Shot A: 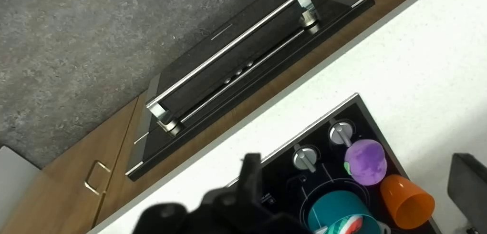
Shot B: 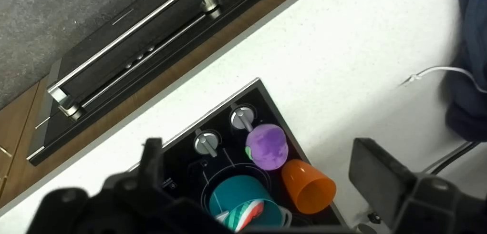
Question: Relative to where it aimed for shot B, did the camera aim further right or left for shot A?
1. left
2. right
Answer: 1.

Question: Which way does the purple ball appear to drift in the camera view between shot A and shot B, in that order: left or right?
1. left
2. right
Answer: 1.

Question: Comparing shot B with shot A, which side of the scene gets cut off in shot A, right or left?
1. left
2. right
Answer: 2.

